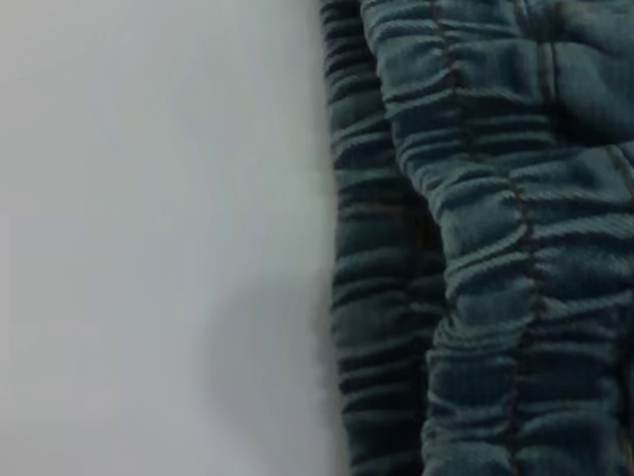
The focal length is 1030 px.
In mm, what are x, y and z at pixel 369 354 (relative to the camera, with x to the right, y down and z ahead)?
(13, 29, 264)

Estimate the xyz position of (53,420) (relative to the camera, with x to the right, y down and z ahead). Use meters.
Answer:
(-0.065, 0.045, 0.258)

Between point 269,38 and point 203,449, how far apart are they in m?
0.13

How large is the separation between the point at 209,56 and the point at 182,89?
0.046 ft

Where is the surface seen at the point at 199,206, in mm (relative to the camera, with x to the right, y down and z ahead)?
(-33, -9, 286)

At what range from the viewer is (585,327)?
23.1 cm

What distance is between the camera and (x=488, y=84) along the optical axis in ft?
0.94

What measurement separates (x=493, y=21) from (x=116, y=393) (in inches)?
5.86

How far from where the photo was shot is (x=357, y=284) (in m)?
0.27

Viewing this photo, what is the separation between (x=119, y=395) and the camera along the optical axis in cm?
26.1

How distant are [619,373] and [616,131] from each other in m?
0.07

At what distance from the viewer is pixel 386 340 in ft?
0.87

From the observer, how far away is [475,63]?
28.8 centimetres

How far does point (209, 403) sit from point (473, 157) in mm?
94

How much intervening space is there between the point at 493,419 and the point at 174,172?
116 mm

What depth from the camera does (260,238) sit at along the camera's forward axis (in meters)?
0.28

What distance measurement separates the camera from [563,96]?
0.28 meters

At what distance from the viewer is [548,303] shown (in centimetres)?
22.9
